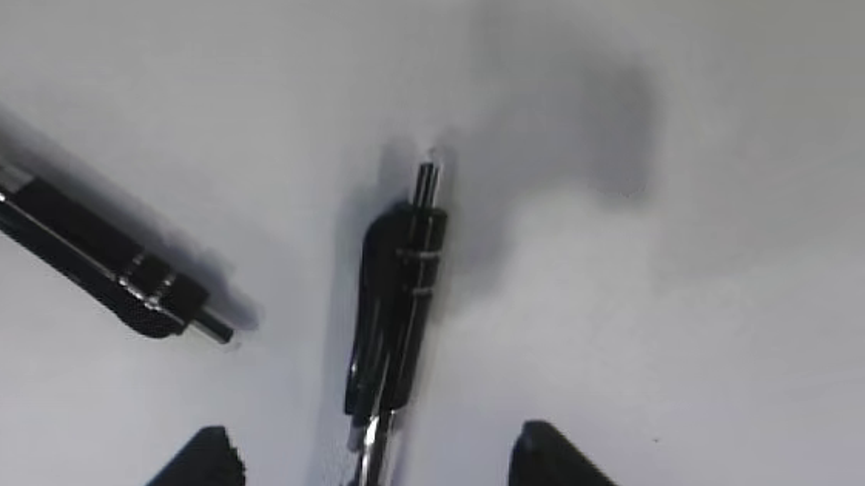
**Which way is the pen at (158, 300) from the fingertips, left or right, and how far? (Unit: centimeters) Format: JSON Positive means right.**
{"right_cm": -4.3}

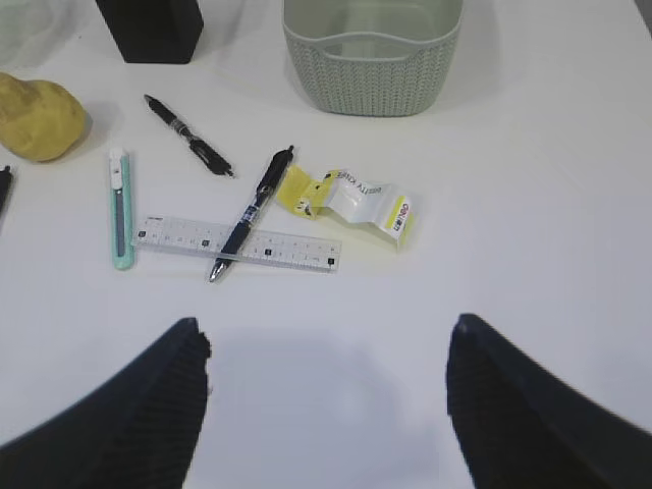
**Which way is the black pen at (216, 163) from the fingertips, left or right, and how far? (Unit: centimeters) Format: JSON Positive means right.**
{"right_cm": -8.9}

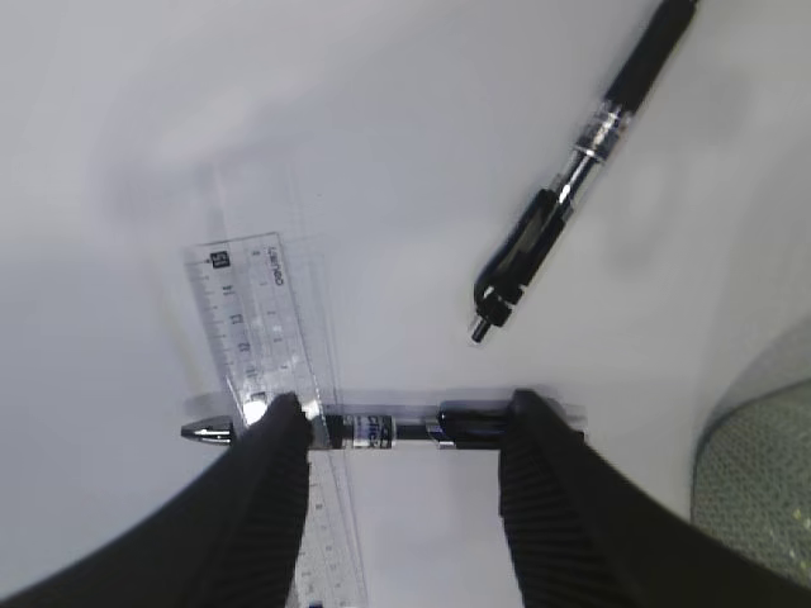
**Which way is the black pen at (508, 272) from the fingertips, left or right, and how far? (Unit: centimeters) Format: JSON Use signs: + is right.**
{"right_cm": 3.9}

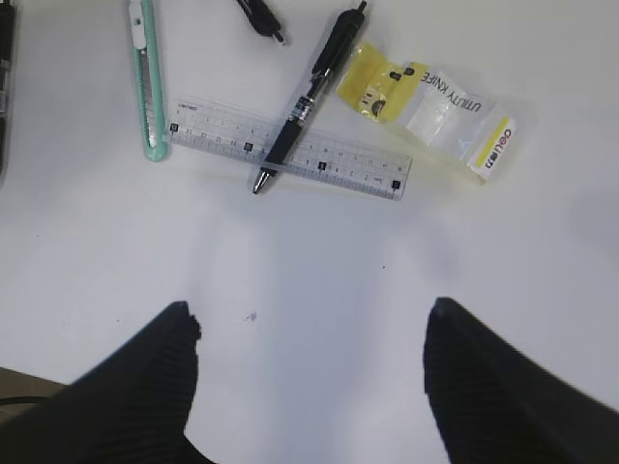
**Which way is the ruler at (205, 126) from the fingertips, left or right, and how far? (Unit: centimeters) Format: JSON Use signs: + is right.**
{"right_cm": -6.2}

